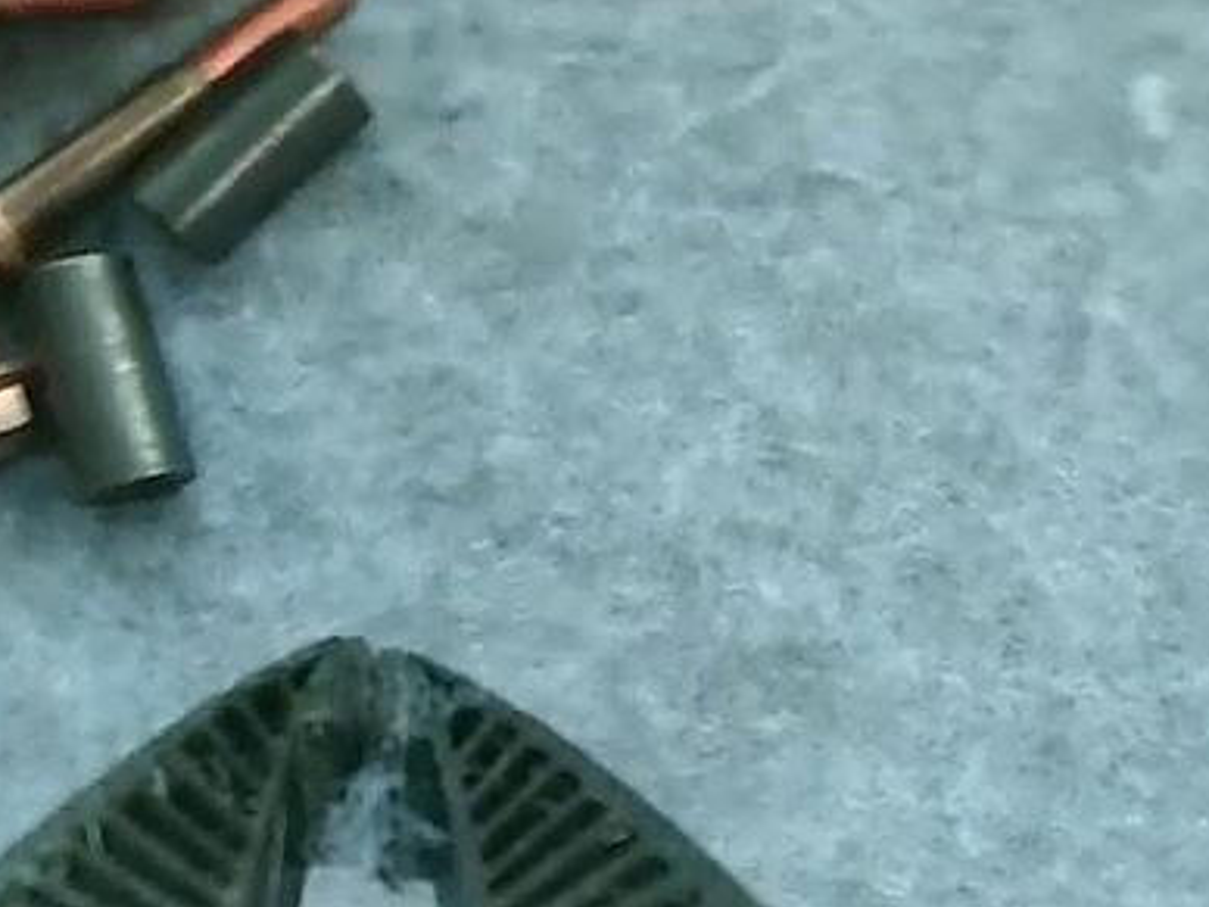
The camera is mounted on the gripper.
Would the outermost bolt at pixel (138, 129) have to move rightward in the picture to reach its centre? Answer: yes
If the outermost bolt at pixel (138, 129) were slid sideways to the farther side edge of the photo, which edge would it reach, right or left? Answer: right
